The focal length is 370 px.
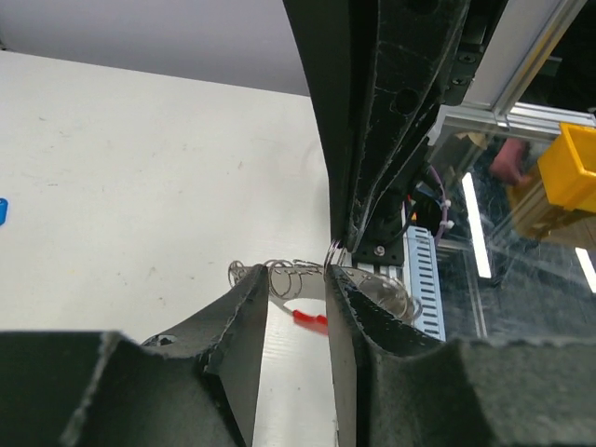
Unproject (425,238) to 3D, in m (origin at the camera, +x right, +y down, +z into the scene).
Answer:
(0.181, 0.017, 0.520)

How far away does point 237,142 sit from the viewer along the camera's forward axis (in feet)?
1.938

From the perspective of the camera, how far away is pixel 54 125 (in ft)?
1.882

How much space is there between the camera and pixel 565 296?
485 mm

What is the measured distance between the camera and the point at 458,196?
1.887ft

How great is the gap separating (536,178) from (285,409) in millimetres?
557

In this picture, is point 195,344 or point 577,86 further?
point 577,86

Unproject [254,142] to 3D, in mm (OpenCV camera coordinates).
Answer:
(-71, -137, 595)

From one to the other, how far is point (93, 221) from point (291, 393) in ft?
1.096

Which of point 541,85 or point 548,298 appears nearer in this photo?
point 548,298

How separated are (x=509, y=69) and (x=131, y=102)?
67.6cm

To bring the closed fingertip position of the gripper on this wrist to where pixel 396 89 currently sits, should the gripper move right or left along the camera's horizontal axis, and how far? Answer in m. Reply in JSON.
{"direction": "right", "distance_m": 0.031}

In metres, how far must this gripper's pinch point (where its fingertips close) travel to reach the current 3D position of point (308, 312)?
0.299

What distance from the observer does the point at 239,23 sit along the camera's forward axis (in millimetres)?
639

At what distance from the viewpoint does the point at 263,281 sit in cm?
12.5

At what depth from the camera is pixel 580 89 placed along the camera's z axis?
1638 millimetres

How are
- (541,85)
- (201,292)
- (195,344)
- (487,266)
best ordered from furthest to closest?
(541,85)
(487,266)
(201,292)
(195,344)

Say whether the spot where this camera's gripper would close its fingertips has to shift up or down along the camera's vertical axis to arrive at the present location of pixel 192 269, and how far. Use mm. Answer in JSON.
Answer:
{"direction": "down", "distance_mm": 35}

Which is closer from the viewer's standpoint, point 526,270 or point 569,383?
point 569,383

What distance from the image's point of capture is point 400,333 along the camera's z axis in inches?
3.09

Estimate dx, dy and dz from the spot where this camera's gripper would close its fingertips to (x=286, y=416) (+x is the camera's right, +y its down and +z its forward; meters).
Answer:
(-0.012, 0.174, 0.218)

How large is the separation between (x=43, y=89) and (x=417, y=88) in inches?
28.47

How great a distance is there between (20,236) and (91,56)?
449 millimetres

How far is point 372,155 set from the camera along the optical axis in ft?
0.448

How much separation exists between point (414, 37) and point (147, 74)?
695 millimetres

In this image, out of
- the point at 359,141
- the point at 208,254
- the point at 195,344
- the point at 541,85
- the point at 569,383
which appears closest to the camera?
the point at 569,383

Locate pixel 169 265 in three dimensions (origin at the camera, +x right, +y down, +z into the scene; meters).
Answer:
(-0.159, 0.048, 0.452)
